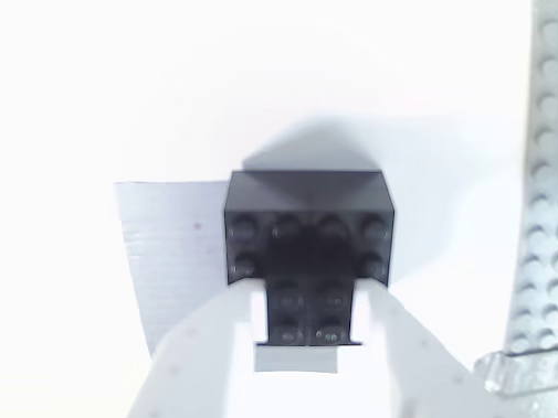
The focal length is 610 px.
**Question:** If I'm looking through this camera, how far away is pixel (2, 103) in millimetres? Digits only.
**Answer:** 130

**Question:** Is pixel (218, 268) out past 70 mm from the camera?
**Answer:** yep

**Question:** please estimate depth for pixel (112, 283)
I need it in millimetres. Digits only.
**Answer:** 149

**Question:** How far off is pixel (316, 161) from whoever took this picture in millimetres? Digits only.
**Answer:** 129

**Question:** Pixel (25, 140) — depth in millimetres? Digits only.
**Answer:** 134

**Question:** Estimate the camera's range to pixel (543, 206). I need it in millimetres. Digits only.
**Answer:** 127

